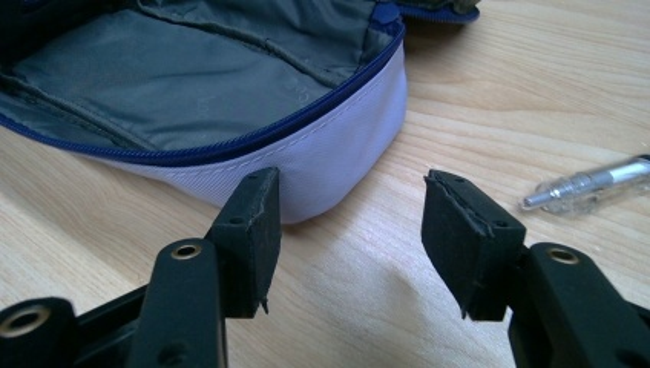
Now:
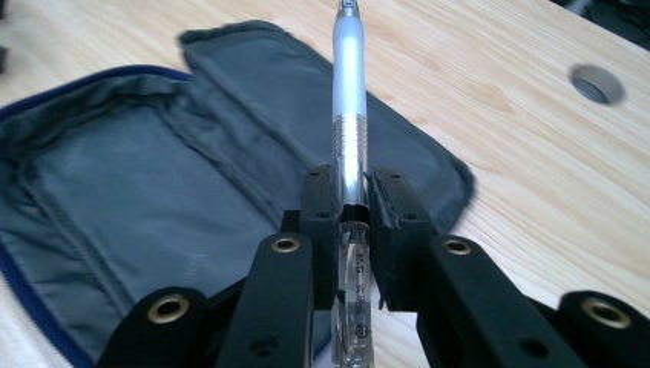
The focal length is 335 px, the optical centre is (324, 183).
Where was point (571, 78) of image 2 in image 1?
out of view
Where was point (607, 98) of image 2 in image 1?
out of view
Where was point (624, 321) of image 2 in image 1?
on the gripper
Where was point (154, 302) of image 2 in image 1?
on the gripper
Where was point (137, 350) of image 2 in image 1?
on the gripper
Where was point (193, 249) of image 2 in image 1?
[201, 94]
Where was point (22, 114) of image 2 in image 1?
out of view
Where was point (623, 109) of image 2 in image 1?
out of view
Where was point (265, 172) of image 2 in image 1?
[262, 13]
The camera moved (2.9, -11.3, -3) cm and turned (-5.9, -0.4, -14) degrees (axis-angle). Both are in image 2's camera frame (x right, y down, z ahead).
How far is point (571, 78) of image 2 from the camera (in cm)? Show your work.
Match in image 1: out of view, so can't triangulate
Depth ≈ 29.6 cm
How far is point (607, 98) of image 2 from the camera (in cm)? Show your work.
Match in image 1: out of view, so can't triangulate
Depth ≈ 28.8 cm
